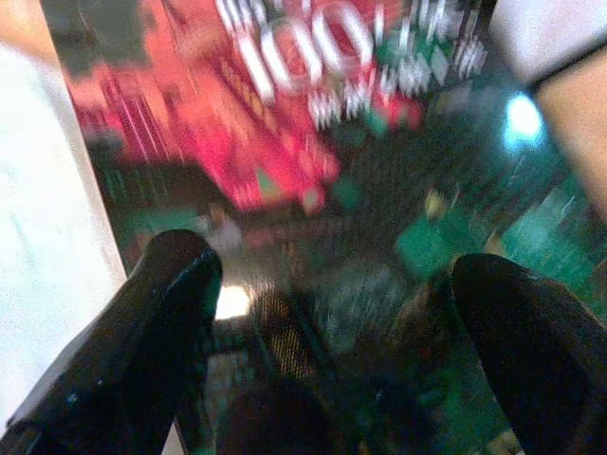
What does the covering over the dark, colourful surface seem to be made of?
Shiny, clear plastic or a glossy coating
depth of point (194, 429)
approx. 3.5 in
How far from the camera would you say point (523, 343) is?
approx. 2.8 in
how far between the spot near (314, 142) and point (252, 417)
approx. 2.9 in
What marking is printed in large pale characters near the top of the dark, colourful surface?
It looks like the number 100, printed in large pale digits.
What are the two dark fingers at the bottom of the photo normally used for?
They are normally used for gripping and picking up objects.
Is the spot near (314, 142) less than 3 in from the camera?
no
